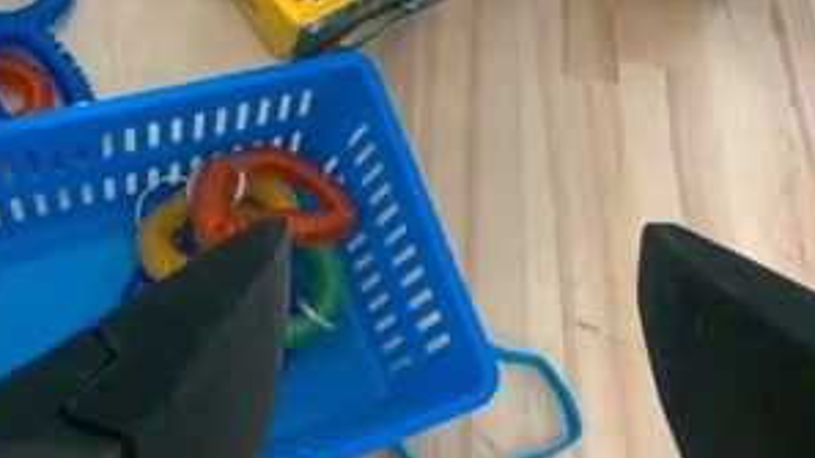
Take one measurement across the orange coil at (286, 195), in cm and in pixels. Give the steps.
True size ≈ 5.0 cm
Endpoints: (192, 198), (346, 194)
Size in pixels = √((346 - 192)² + (198 - 194)²) = 154 px
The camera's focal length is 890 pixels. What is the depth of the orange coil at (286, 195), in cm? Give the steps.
Distance = focal length · true size / size in pixels = 890 · 5.0 / 154 = 28.9 cm
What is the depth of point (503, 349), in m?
0.31
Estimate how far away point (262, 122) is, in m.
0.29
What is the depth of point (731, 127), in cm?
38.8
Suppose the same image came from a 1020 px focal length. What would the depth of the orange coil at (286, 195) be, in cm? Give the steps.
Distance = focal length · true size / size in pixels = 1020 · 5.0 / 154 = 33.1 cm
